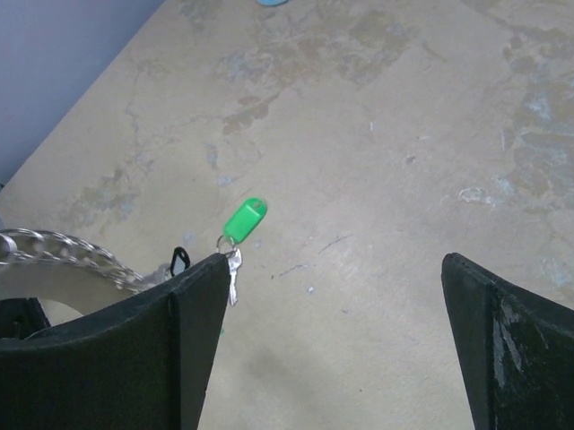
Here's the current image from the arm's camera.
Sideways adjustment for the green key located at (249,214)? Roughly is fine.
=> Left 82 millimetres
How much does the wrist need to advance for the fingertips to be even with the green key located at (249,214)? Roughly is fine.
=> About 148 millimetres
